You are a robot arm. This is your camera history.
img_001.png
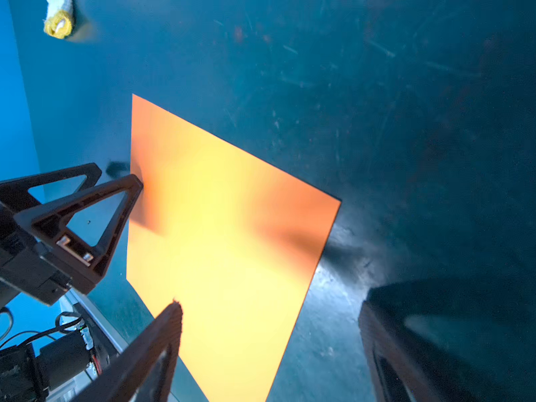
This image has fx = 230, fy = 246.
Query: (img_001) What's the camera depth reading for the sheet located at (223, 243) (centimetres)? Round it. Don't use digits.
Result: fifteen centimetres
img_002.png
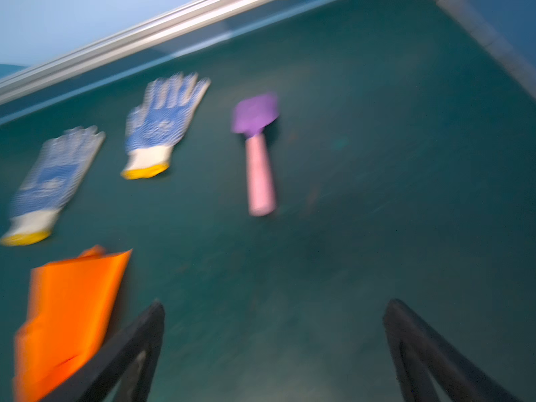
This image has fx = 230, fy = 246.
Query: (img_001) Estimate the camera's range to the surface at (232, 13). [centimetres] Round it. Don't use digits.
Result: eleven centimetres
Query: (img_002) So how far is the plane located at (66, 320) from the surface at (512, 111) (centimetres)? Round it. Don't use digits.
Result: fifty-eight centimetres
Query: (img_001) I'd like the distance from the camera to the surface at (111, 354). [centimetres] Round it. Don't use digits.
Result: thirty-five centimetres
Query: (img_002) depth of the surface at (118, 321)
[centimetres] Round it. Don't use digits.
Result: twenty-eight centimetres
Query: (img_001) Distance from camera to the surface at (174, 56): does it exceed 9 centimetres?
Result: yes
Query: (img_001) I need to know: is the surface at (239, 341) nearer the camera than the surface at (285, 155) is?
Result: no
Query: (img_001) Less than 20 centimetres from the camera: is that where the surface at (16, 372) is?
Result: no
